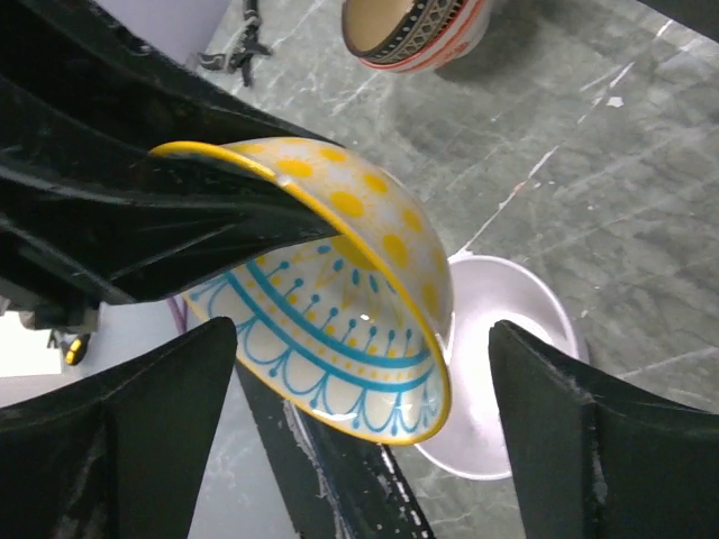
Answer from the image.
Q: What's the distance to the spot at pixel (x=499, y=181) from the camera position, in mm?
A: 308mm
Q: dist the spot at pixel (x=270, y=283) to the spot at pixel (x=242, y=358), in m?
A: 0.033m
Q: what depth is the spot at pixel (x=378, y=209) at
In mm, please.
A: 122mm
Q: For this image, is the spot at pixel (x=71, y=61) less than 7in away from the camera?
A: yes
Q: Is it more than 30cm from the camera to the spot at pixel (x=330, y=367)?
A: no
